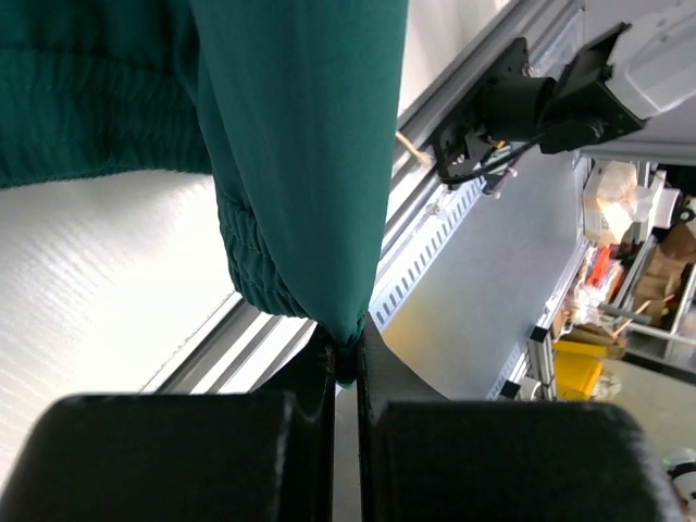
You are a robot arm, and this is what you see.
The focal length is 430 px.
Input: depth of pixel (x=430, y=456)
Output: 3.0 centimeters
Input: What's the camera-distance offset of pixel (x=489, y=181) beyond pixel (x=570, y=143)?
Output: 12.4 centimeters
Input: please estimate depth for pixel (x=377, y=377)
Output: 8.5 centimeters
